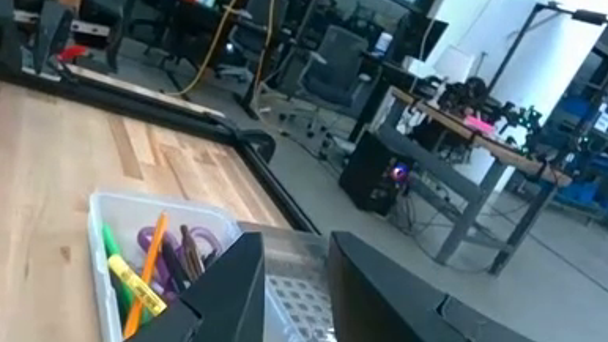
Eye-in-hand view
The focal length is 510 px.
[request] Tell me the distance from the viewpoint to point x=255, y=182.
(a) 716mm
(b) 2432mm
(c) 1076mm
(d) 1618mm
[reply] a
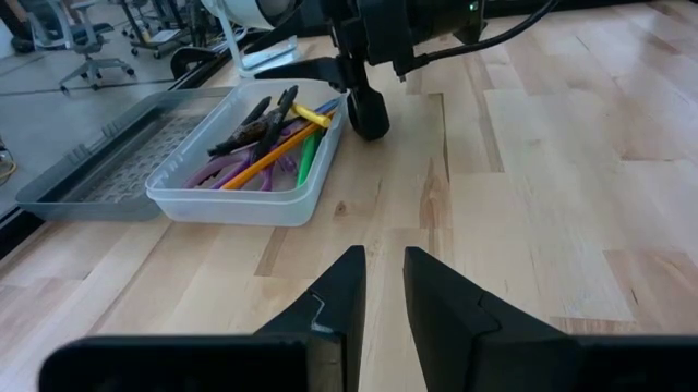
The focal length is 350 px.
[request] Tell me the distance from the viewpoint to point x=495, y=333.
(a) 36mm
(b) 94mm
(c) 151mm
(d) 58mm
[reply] d
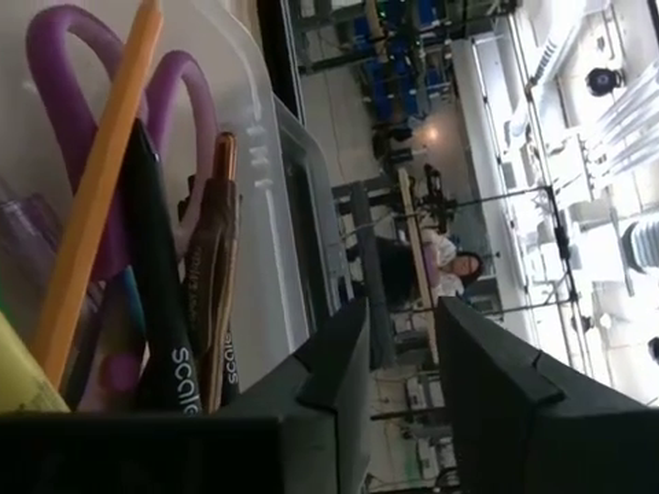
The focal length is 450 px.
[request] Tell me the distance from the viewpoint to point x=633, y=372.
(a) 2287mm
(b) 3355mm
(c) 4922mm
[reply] b
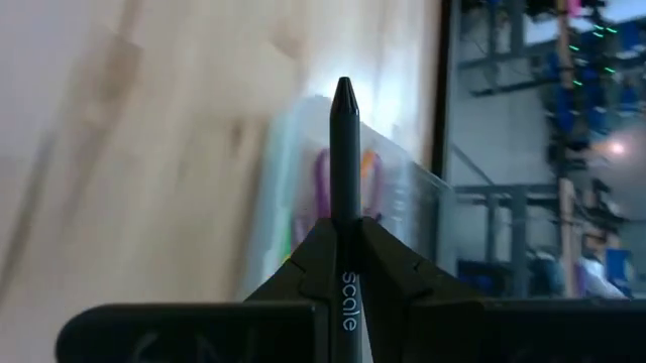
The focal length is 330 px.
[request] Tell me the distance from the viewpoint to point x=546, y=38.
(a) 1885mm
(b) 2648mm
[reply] b
